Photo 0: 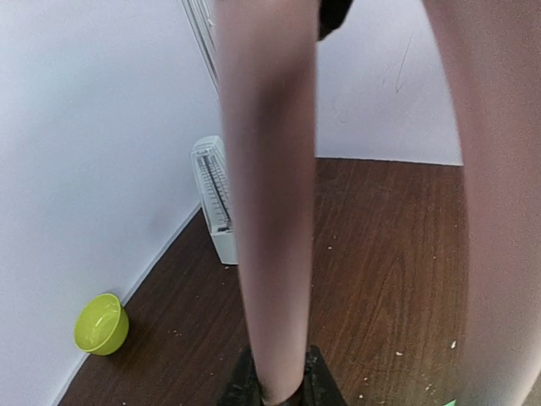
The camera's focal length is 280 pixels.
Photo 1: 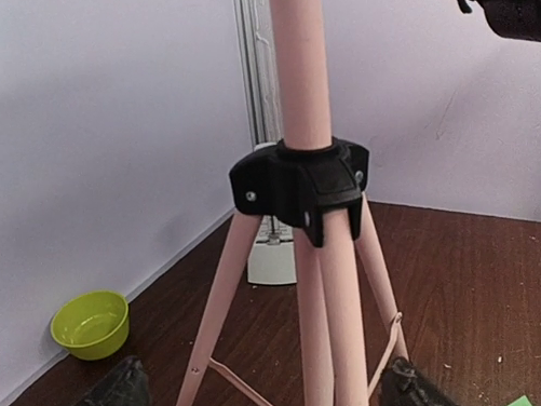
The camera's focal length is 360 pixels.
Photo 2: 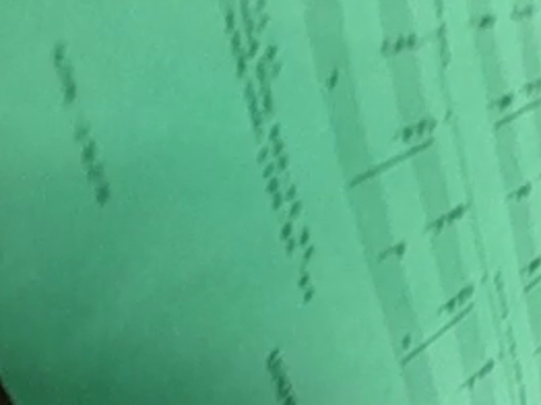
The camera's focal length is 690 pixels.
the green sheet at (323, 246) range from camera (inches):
5
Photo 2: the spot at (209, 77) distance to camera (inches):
4
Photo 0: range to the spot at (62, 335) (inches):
15
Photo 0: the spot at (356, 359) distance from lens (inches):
12
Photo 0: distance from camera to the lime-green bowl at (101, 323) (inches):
16
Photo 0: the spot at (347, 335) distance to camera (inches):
13
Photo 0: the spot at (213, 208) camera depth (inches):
16
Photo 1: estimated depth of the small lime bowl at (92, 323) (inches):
18
